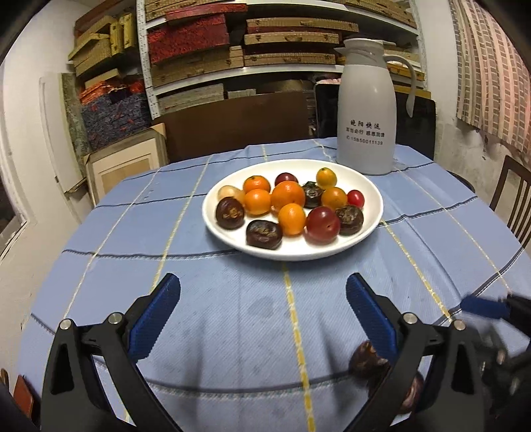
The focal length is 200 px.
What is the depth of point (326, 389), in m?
0.111
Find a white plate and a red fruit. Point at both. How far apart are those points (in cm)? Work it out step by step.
White plate: pixel (316, 251), depth ≈ 18.5 cm
Red fruit: pixel (323, 225), depth ≈ 21.4 cm
Difference in the image plane ≈ 2.8 cm
Depth difference = 21.4 - 18.5 = 2.9 cm
Total distance = sqrt(difference in the image plane^2 + depth difference^2) = sqrt(2.8^2 + 2.9^2) = 4.0 cm
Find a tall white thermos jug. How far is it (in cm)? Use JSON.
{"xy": [367, 101], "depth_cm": 30.8}
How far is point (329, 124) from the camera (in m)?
1.059
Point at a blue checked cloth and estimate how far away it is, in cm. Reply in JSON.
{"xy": [222, 366], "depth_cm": 13.7}
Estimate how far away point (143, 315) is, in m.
0.069
